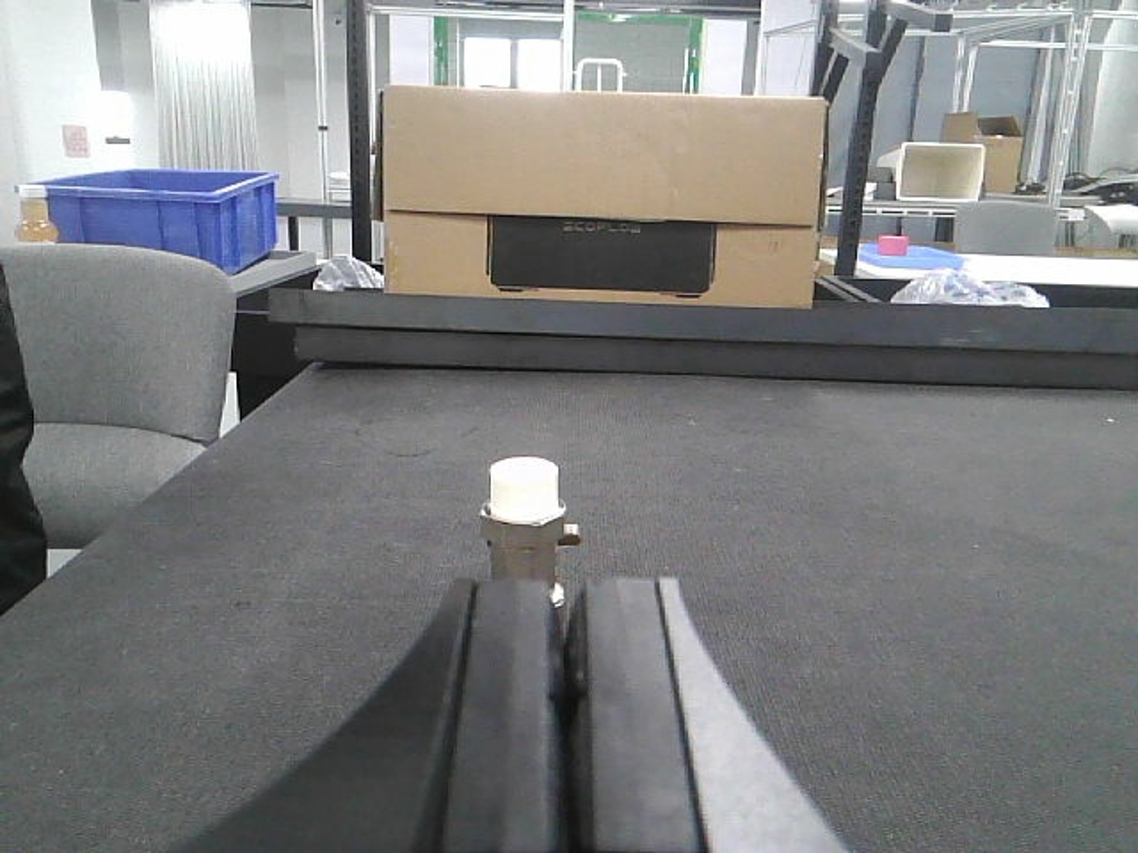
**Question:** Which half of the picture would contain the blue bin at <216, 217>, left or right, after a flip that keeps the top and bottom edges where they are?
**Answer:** right

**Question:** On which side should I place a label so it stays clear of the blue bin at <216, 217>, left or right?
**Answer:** right

